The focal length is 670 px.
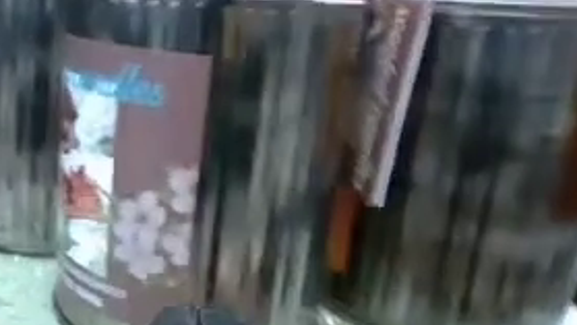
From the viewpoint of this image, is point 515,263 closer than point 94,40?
No

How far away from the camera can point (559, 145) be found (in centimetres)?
20.7

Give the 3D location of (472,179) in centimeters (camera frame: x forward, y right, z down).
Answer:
(21.1, 5.2, 0.5)

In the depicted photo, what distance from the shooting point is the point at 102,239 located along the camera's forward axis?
184 mm

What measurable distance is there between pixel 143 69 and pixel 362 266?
10.3cm

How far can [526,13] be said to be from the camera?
0.196 metres

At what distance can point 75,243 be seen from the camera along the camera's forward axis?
189mm

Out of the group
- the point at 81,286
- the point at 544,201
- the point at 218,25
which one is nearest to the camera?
the point at 218,25

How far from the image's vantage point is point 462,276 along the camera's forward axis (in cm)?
22.0

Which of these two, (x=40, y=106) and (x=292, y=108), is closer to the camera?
(x=292, y=108)

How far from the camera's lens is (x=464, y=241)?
8.49 inches

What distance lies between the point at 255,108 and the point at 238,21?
2.2cm

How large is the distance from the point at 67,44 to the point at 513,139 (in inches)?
5.00

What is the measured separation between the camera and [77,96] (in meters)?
0.178

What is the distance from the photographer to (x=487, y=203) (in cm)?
21.2

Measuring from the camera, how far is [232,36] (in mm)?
170

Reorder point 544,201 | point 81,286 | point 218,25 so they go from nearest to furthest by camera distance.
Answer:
point 218,25 < point 81,286 < point 544,201

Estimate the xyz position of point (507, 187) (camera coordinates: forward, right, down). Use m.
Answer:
(0.212, 0.061, 0.008)

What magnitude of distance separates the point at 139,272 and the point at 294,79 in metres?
0.067

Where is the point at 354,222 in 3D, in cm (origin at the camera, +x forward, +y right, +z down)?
(22.6, 2.0, 2.0)

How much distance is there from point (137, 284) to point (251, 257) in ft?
0.109

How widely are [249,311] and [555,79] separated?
0.103 meters

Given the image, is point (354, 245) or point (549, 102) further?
point (354, 245)
